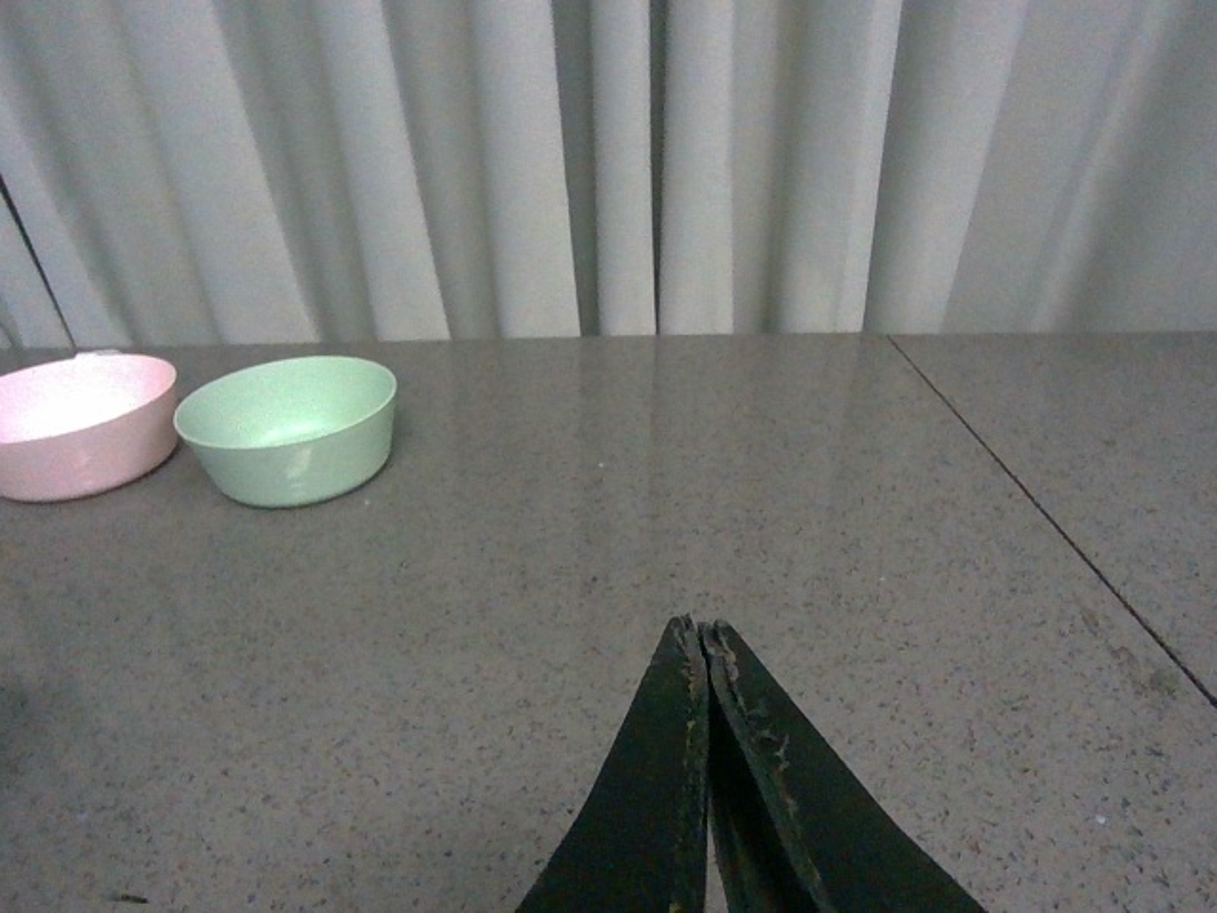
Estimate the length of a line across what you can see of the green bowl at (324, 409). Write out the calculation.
True span ≈ 10.0 cm
Opposite edges: (192, 446), (393, 418)
Apparent span = sqrt((393 - 192)^2 + (446 - 418)^2) = 203 px
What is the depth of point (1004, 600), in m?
0.336
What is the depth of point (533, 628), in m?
0.322
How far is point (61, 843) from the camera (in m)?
0.241
